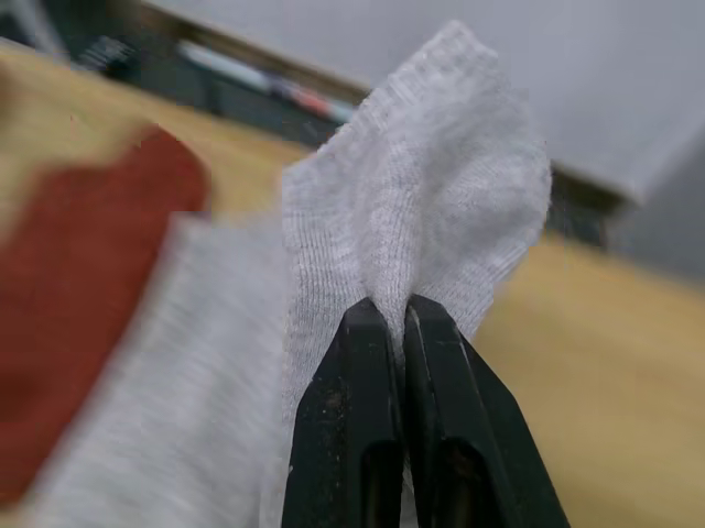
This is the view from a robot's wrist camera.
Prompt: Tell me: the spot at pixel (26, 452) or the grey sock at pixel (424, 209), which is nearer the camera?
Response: The grey sock at pixel (424, 209) is closest.

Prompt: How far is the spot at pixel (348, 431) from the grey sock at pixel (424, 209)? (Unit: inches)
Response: They're about 2.4 inches apart.

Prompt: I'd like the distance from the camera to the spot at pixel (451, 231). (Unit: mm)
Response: The spot at pixel (451, 231) sits about 110 millimeters away.

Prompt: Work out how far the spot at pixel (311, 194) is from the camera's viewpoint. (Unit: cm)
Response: Roughly 11.7 centimeters.

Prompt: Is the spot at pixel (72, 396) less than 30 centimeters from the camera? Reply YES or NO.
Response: YES

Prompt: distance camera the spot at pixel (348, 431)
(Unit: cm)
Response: About 6.0 centimeters.

